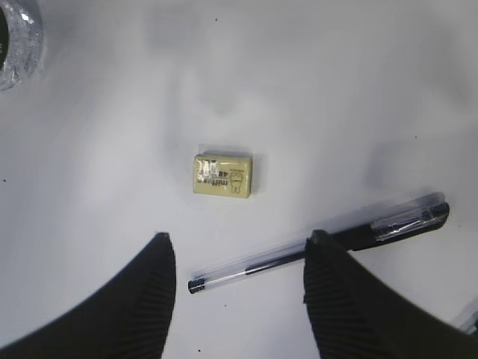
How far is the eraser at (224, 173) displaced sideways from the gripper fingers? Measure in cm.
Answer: Left 0.5 centimetres.
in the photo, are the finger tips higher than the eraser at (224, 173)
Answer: No.
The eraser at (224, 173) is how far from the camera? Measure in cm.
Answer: 20.7 centimetres.
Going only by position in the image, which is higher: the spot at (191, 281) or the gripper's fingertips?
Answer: The gripper's fingertips.
